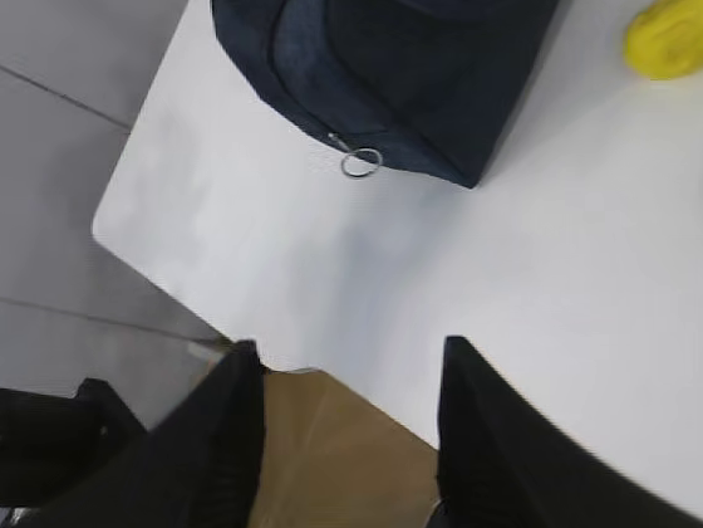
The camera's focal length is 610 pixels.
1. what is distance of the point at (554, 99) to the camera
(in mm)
Approximately 420 mm.
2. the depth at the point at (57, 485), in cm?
It's 54.1 cm away.
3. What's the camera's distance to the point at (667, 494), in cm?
Looks like 31.9 cm.
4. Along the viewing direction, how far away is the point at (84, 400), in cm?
61.6 cm from the camera.
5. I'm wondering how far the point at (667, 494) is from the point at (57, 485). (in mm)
Around 477 mm, point to point.
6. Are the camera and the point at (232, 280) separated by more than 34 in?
no
